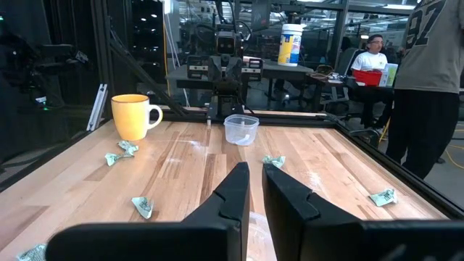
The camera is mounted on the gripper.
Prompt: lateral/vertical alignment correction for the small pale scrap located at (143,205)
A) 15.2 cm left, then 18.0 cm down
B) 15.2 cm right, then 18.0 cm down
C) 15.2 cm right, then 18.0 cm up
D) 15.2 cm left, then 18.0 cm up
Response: A

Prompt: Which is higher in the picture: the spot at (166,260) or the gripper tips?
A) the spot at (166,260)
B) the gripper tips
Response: B

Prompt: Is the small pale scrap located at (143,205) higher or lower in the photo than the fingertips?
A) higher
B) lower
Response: B

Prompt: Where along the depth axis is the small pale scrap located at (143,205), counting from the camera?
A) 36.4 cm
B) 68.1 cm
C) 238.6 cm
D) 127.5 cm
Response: A

